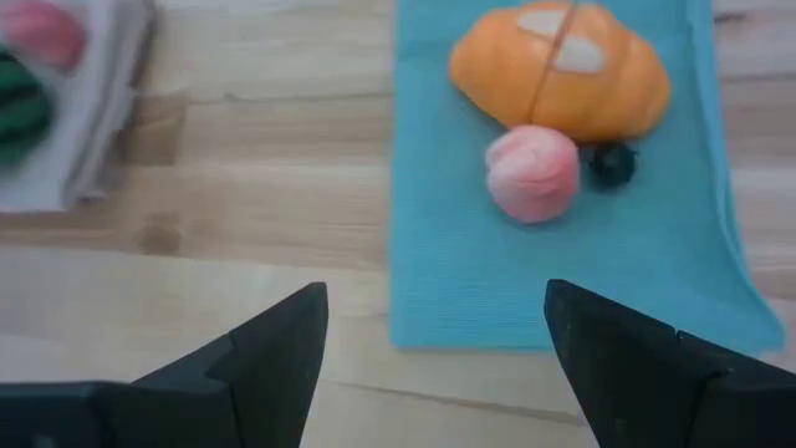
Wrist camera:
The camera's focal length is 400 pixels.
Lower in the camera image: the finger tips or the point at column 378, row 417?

The point at column 378, row 417.

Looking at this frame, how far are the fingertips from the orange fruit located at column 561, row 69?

76 mm.

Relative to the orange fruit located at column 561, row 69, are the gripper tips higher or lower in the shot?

Lower.

